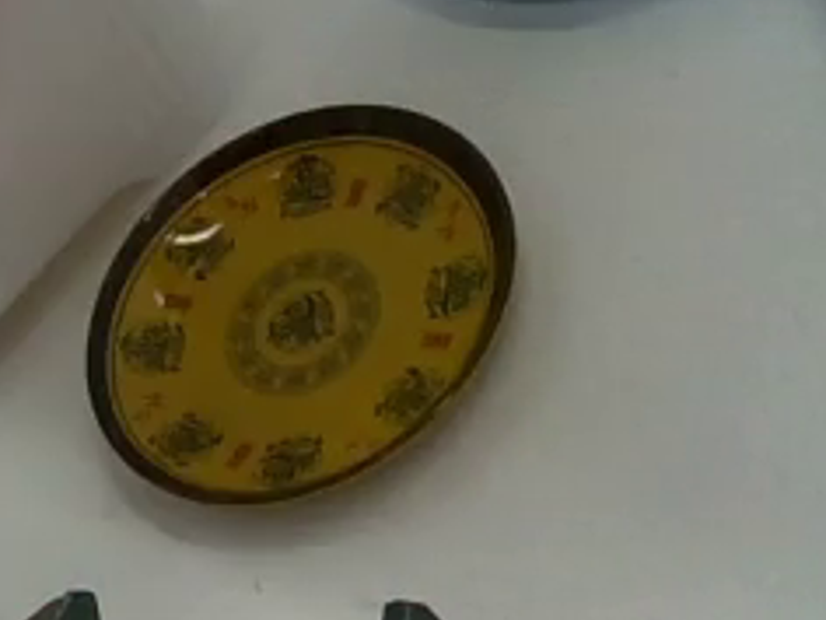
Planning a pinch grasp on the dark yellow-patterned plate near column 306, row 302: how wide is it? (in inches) 5.9 in
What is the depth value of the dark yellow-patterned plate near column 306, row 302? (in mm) 457 mm
